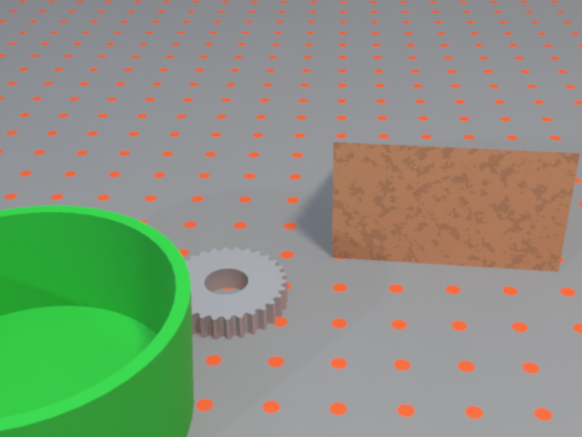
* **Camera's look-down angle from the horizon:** 32 degrees
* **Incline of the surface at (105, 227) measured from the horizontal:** 87 degrees
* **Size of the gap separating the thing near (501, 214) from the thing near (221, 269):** 21 mm
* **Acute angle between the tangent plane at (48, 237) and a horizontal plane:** 87 degrees
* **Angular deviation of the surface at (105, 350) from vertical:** 90 degrees
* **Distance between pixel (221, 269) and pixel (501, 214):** 87 mm
